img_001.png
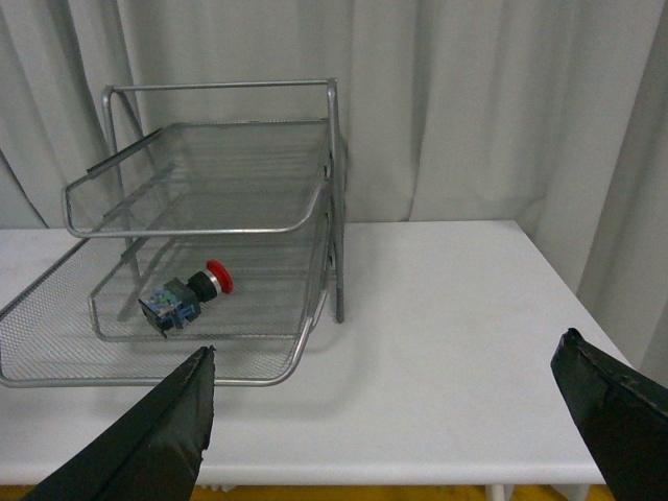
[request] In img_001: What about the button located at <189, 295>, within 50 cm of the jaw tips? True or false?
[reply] true
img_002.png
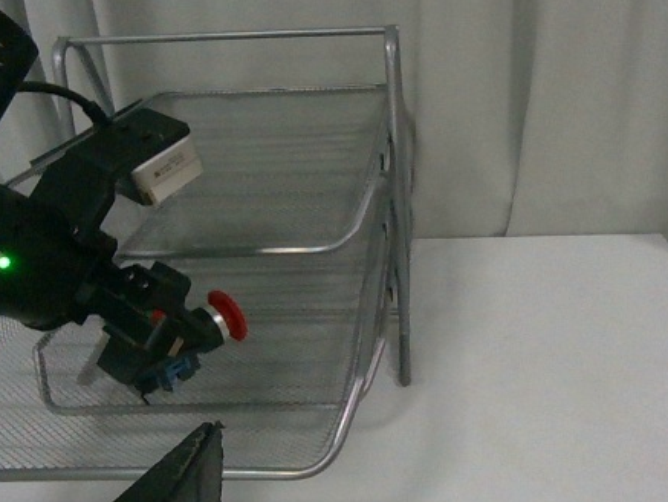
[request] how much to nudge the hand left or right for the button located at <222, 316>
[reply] left 11.6 cm
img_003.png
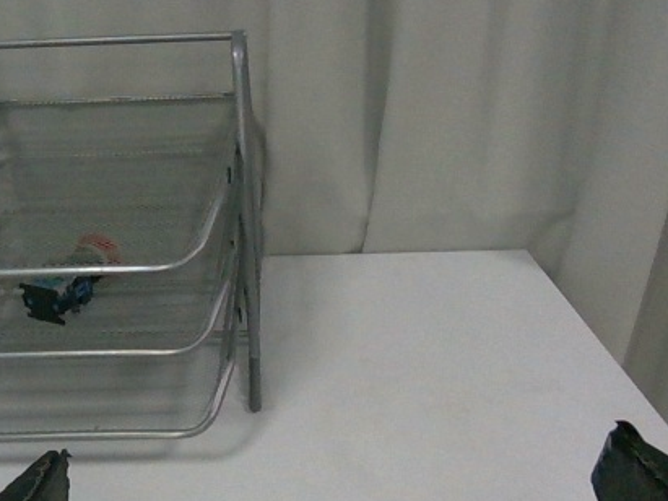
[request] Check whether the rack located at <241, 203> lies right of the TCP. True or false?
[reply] false
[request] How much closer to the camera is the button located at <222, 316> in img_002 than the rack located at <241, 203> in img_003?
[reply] 11.4 cm
